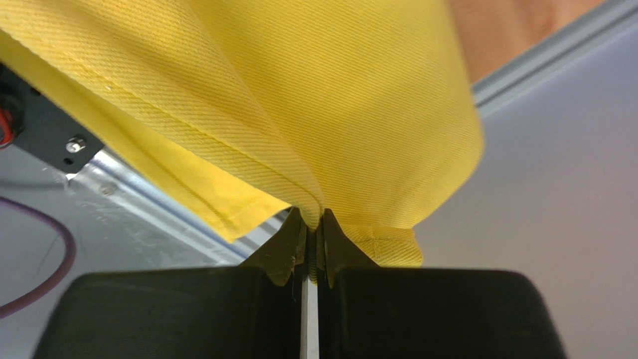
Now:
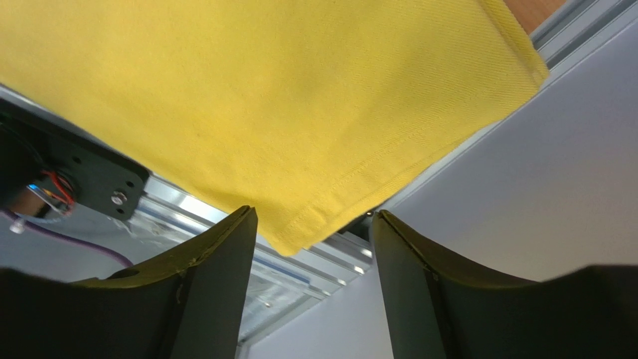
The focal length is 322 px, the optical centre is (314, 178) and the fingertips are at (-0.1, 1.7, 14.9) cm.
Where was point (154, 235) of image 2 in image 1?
[99, 196]
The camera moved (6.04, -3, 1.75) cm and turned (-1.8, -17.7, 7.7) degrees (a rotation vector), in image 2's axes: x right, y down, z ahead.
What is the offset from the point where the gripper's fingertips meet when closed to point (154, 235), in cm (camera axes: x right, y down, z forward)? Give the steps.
In image 1: (99, 196)
Lens distortion: small
Corrected for the turn = (99, 196) rotated by (1.8, 17.7, -7.7) degrees = (224, 203)
Shift in x = 224 - 154 = 70 px
Pixels from centre = 224 - 314 = -90 px
Depth = (focal length × move right - pixels from centre × move ahead) / shift = (322 × 6.04 - (-90) × 1.75) / 70 = (1944.88 - (-157.5)) / 70 = 2102.38 / 70 = 30.0 cm
Right of the camera = (x - centre x) × depth / focal length = (154 - 314) × 30.0 / 322 = -14.9 cm
Down from the camera = (y - centre y) × depth / focal length = (235 - 178) × 30.0 / 322 = 5.3 cm
From the fingertips = (right, down, depth) - fingertips = (-14.9, 5.3, 30.0) - (-0.1, 1.7, 14.9) = (-14.8, 3.6, 15.1) cm
Between the fingers? no
